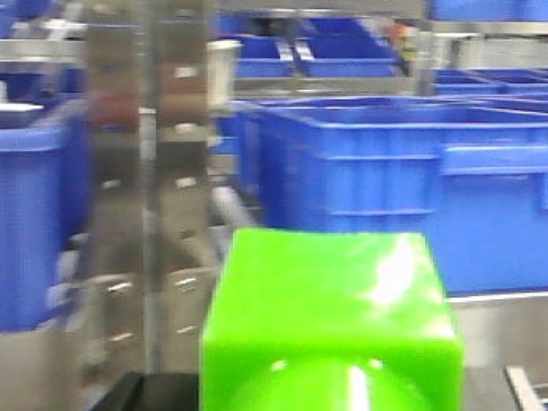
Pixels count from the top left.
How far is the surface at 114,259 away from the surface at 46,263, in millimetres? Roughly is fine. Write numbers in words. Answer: fifty-eight millimetres
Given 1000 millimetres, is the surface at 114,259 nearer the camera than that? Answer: yes
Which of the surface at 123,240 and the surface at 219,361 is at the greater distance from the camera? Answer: the surface at 123,240
